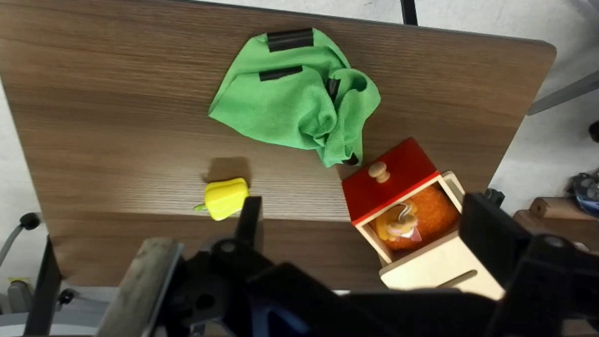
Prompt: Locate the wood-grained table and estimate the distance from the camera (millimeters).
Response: 106,112, 441 millimetres

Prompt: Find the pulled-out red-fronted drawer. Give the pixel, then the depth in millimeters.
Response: 402,170, 450 millimetres

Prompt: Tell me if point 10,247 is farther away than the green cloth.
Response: Yes.

